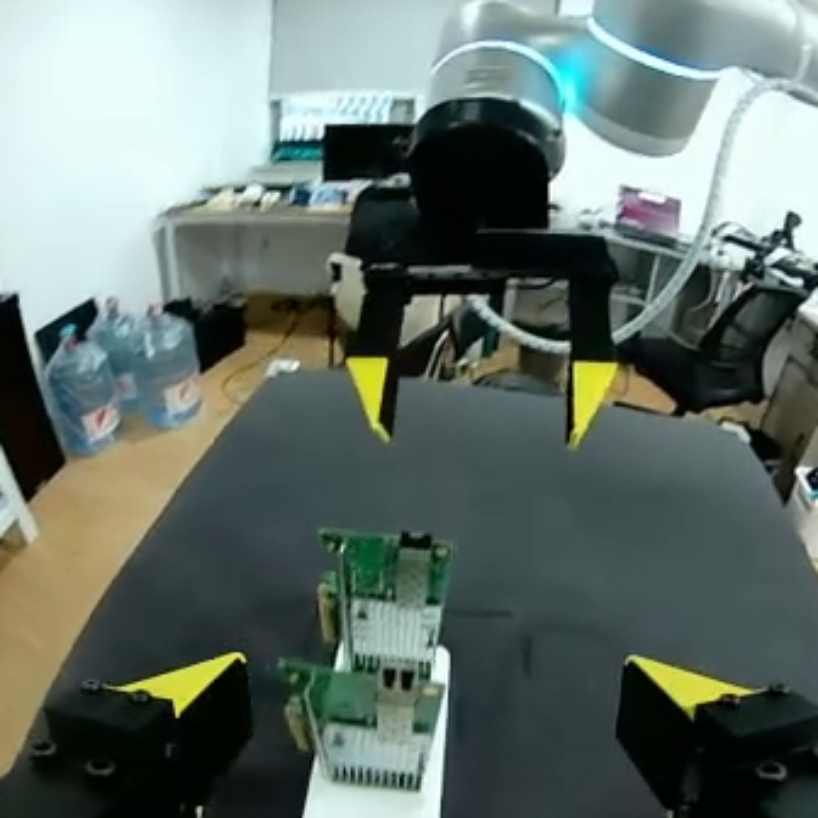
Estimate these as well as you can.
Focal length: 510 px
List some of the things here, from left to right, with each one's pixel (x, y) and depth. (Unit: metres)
clear blue water bottle: [81, 383]; 1.554 m
clear blue water bottle: [118, 332]; 1.752 m
clear blue water bottle: [169, 371]; 1.764 m
white desk: [232, 225]; 2.907 m
green circuit board: [398, 568]; 0.247 m
black office chair: [724, 368]; 1.593 m

